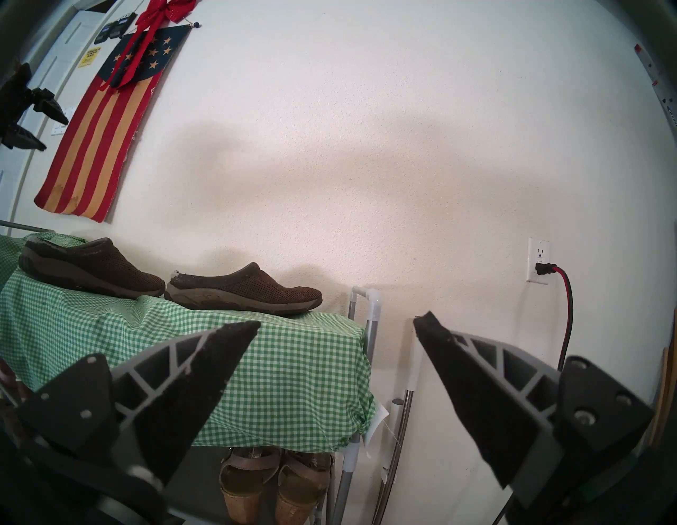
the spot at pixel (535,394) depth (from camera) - 6.2 centimetres
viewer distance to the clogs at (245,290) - 39.7 centimetres
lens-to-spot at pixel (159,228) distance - 61.1 centimetres
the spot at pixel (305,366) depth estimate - 25.2 centimetres
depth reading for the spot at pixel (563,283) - 59.5 centimetres
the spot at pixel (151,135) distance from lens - 64.7 centimetres
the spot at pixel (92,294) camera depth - 29.5 centimetres
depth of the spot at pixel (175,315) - 25.8 centimetres
